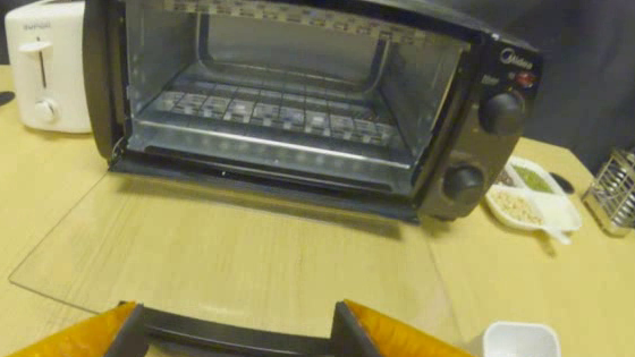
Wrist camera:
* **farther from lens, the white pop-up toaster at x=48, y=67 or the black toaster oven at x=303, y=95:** the black toaster oven
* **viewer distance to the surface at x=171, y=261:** 242 mm
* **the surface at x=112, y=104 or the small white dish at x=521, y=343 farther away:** the surface at x=112, y=104
